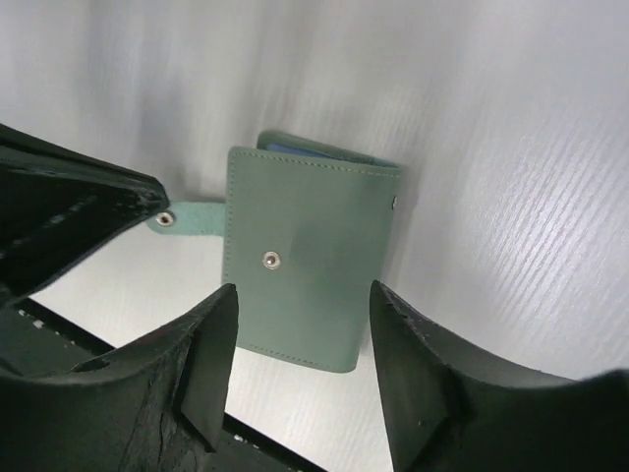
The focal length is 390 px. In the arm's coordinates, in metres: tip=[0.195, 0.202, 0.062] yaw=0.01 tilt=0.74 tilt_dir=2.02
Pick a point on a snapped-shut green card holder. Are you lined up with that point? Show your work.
Snapped-shut green card holder: at (309, 215)
Where the gripper would land, going straight down: (334, 265)
Offset right in the image: about -0.012 m
Offset up in the image: about 0.023 m
Image right, in the arm's axes = (cos(yaw), sin(yaw)) = (cos(0.01), sin(0.01)) = (1.000, 0.010)
Image up, in the arm's axes = (-sin(yaw), cos(yaw)) = (-0.010, 1.000)
Move = offset right * image right + offset up * image up = -0.012 * (1.000, 0.010) + 0.023 * (-0.010, 1.000) = (-0.012, 0.023) m
Goal = tip + move = (0.195, 0.202) + (-0.012, 0.023) = (0.183, 0.225) m
Length of the move = sqrt((-0.012)^2 + 0.023^2) = 0.026 m
Lined up (within 0.02 m)? 0.026 >= 0.02, so no
